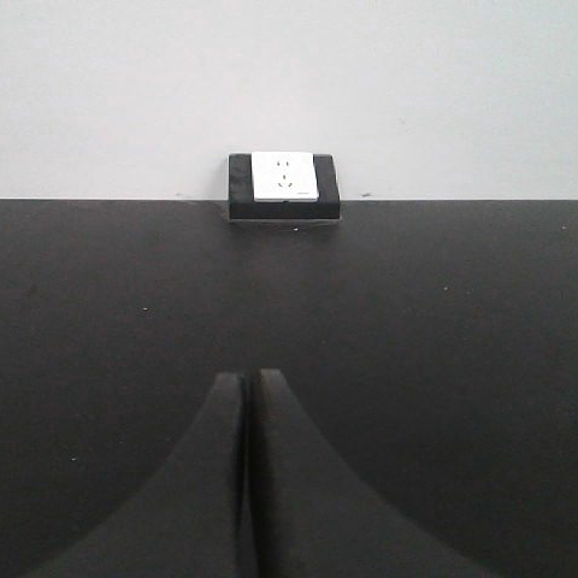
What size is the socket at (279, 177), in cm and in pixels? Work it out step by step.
Real size ≈ 8.5 cm
Edges: (252, 177), (316, 177)
Apparent size = 316 − 252 = 64 px
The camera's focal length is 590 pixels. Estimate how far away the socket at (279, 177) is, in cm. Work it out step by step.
Distance from the camera = focal length × real size / apparent size = 590 × 8.5 / 64 = 78.4 cm
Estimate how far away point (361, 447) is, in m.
0.365
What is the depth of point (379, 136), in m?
0.823
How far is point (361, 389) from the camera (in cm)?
42.3
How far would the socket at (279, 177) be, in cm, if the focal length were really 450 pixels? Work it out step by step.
Distance from the camera = focal length × real size / apparent size = 450 × 8.5 / 64 = 59.8 cm
